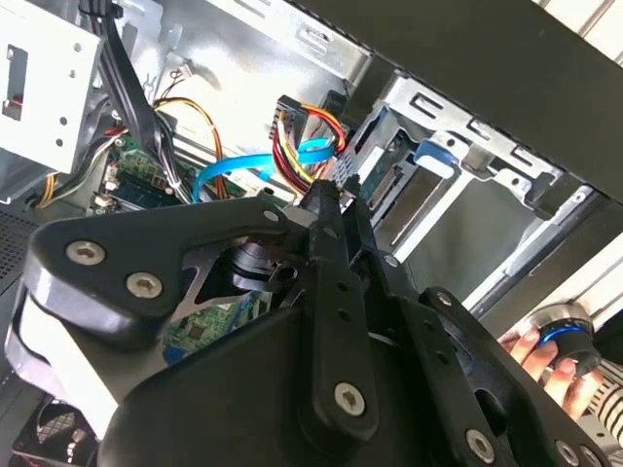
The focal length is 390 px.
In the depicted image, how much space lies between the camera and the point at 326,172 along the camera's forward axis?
0.815 feet

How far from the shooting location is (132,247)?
76 mm

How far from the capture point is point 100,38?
0.139 m

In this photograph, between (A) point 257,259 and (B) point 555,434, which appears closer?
(B) point 555,434

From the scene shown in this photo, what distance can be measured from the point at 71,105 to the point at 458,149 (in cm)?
15.6

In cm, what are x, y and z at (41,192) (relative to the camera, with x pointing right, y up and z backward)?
(-23.3, 3.5, -33.2)

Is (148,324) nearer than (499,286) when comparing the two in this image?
Yes

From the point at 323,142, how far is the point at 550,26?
0.139m

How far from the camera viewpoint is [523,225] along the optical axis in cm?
20.5

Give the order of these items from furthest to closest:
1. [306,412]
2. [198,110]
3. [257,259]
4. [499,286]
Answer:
[198,110] > [499,286] > [257,259] > [306,412]

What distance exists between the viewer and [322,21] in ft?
0.412

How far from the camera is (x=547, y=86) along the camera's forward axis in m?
0.131

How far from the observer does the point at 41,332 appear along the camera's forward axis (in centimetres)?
6.9

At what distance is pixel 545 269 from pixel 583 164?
50 millimetres

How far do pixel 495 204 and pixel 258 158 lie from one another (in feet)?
0.477

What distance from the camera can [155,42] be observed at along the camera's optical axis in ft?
0.755

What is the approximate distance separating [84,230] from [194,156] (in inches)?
10.41

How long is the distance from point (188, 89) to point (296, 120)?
16.1 centimetres

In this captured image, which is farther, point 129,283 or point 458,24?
point 458,24

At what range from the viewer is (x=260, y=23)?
12.6 centimetres

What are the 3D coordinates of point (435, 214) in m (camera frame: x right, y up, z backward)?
(0.059, 0.008, -0.182)

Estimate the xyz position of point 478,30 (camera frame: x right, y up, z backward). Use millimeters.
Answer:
(54, 65, -123)

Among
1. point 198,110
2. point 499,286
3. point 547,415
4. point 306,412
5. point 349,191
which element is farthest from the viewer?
point 198,110
